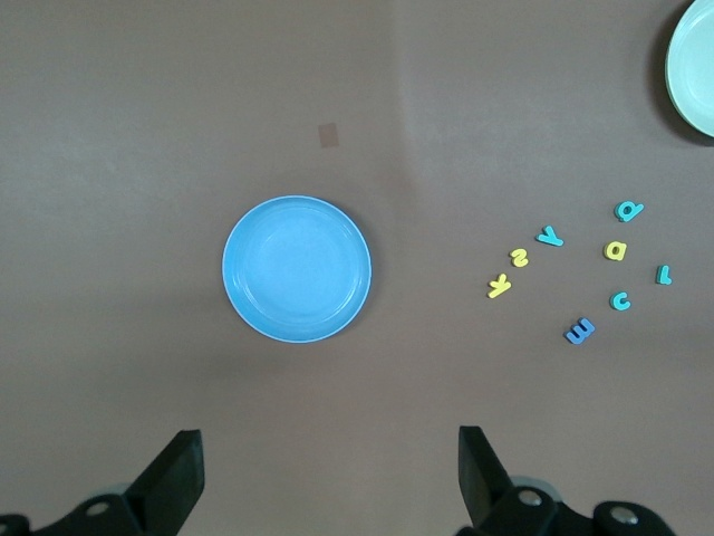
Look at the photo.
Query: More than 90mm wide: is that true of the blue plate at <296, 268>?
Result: yes
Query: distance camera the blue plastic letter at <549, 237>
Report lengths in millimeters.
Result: 584mm
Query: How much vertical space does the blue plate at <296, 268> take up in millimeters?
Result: 20mm
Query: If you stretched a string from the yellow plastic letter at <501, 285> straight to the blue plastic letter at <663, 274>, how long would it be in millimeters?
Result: 223mm
